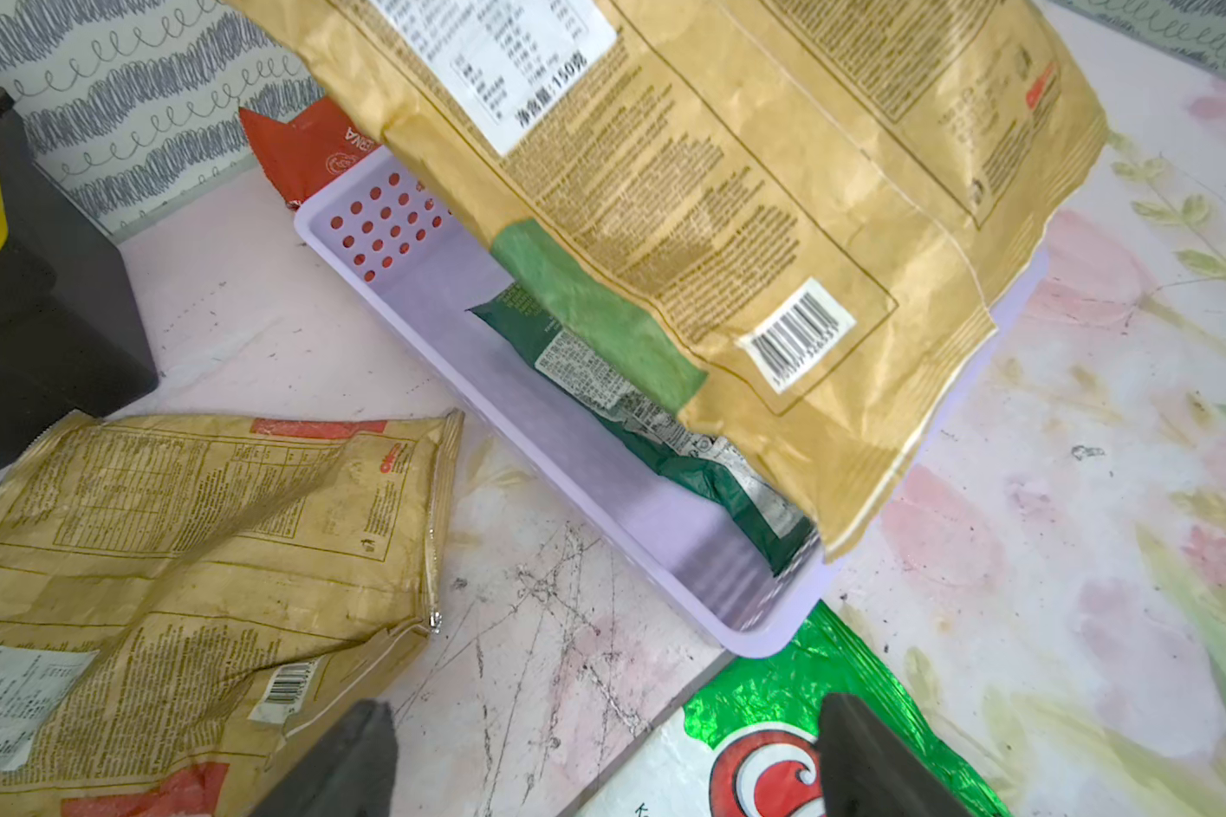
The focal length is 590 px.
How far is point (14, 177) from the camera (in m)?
0.324
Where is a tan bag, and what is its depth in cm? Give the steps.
Location: (191, 580)
Endpoints: (175, 416), (176, 813)
Size in pixels = sqrt((176 - 175)^2 + (813 - 416)^2) = 397 px
Physical size: about 20.8 cm
Depth = focal length * physical size / size in pixels = 590 * 20.8 / 397 = 30.9 cm
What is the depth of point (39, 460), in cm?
35.3
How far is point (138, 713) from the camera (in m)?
0.274
